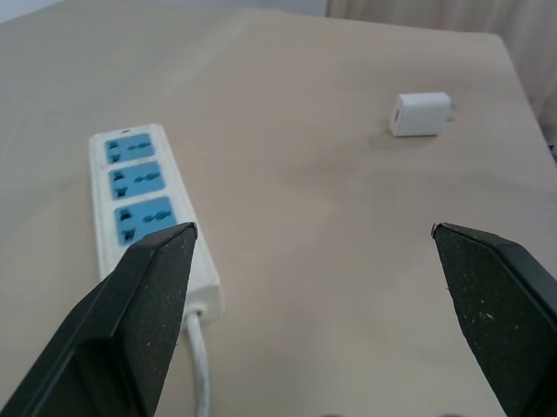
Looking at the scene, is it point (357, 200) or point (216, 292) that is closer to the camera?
point (216, 292)

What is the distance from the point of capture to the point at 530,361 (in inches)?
2.53

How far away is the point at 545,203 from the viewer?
0.280 meters

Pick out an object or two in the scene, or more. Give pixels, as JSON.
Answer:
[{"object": "white cord", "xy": [199, 364]}]

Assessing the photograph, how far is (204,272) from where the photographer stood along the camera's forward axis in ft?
0.615

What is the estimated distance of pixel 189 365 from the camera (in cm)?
18.5

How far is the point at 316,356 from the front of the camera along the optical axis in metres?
0.192

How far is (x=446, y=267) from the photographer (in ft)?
0.316

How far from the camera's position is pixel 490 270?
0.076m

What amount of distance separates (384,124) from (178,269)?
323 mm

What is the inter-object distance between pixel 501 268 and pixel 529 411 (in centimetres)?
2.6

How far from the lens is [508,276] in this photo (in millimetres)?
70

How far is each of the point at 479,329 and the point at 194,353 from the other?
0.145 meters

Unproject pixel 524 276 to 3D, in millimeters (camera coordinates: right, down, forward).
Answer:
(47, 13, 68)

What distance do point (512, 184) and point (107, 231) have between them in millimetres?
306

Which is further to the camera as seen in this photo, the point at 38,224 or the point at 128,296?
the point at 38,224

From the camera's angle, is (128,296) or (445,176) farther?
(445,176)

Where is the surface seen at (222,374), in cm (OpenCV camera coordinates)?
(-2.8, 8.4, 18.3)
